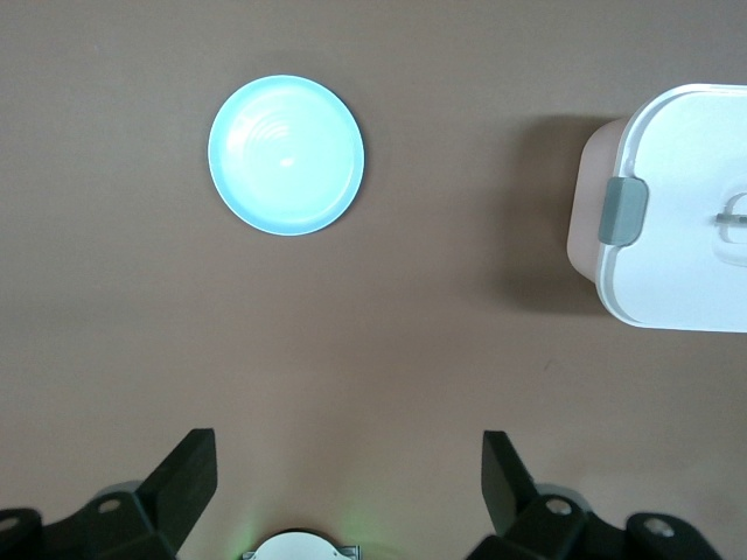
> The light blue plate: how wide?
18.5 cm
